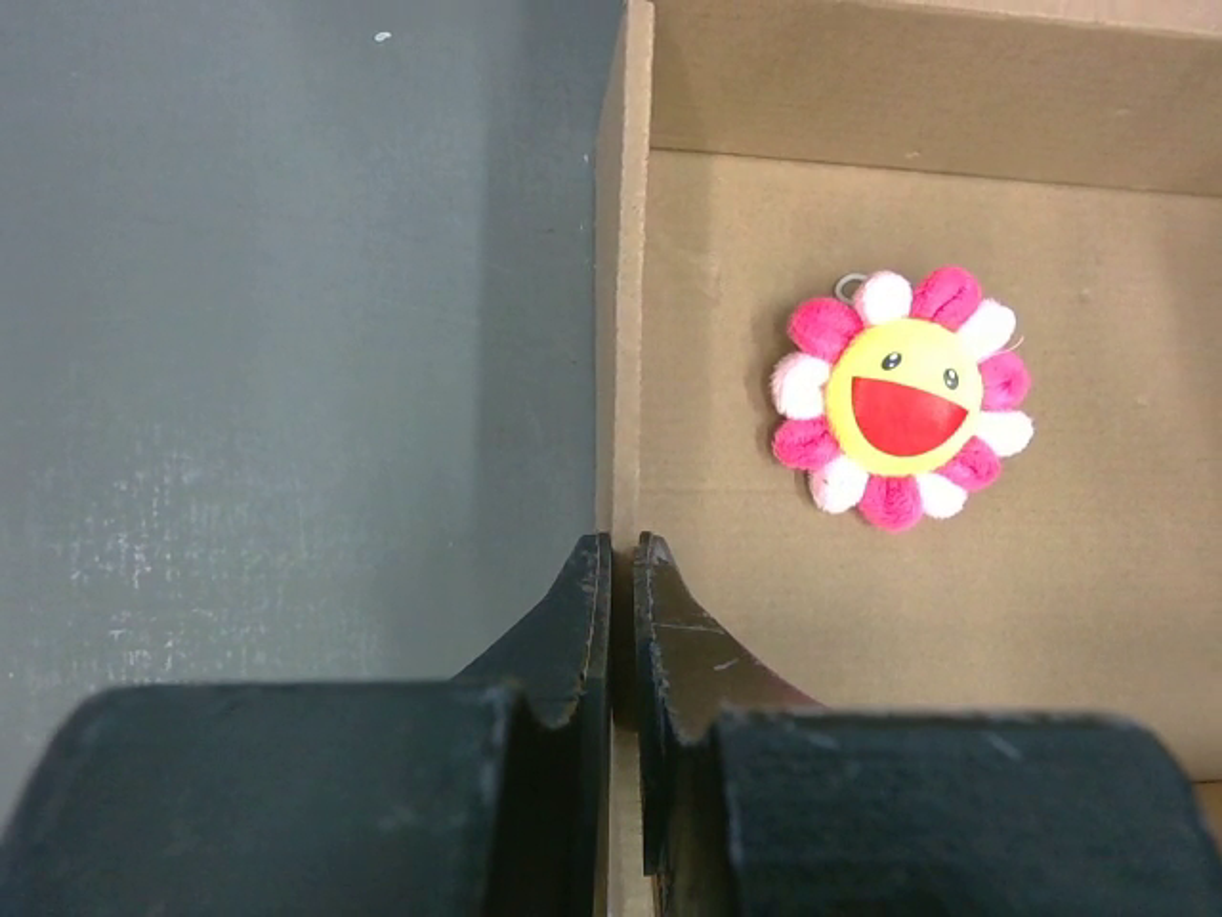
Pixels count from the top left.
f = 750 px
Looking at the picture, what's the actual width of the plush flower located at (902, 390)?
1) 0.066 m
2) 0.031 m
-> 1
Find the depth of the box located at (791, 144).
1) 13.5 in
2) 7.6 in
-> 2
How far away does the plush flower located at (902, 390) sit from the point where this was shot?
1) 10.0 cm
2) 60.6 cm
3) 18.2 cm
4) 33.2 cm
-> 3
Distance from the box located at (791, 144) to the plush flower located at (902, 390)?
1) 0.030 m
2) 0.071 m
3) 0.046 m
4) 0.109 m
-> 2
